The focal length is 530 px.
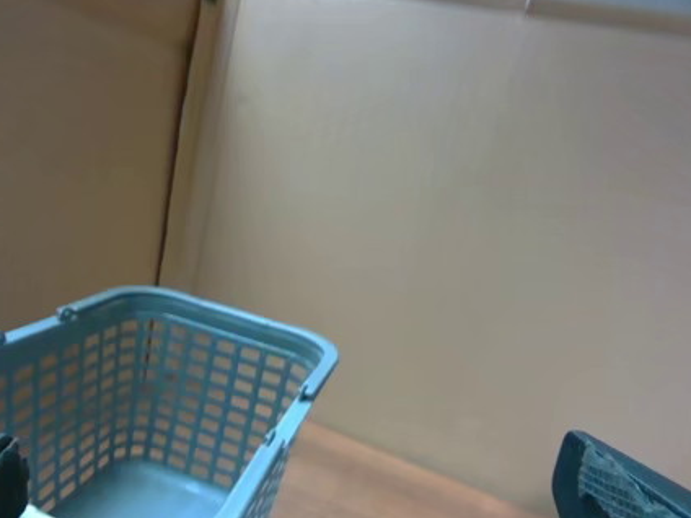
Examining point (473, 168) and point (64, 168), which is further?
point (473, 168)

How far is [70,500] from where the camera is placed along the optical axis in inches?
23.69

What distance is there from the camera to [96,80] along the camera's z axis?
0.732m

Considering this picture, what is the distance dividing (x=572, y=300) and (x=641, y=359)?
0.129 meters

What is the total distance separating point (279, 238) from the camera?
1003mm

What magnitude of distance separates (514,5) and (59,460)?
0.883 meters

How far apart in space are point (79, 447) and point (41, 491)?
0.214ft

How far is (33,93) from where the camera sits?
624 millimetres

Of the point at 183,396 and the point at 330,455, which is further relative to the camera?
the point at 330,455

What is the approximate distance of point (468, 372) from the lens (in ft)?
3.031

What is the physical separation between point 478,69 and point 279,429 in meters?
0.656

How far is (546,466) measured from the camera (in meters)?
0.903

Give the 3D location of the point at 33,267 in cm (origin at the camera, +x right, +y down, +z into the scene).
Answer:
(-43.2, 1.2, 68.8)

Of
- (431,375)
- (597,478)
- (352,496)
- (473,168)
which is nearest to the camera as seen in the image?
(597,478)

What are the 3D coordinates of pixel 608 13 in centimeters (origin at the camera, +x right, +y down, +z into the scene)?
(36.9, -34.7, 79.3)

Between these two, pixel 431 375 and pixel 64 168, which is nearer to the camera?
pixel 64 168

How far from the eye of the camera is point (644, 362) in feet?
2.752

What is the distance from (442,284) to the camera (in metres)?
0.918

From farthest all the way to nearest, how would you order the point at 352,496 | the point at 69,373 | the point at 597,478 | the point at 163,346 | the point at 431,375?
the point at 431,375, the point at 352,496, the point at 163,346, the point at 69,373, the point at 597,478

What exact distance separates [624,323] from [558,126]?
12.39 inches

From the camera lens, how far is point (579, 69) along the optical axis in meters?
0.813

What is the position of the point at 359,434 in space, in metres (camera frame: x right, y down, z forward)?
(0.024, 0.333, 1.001)

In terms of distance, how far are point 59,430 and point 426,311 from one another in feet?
1.971
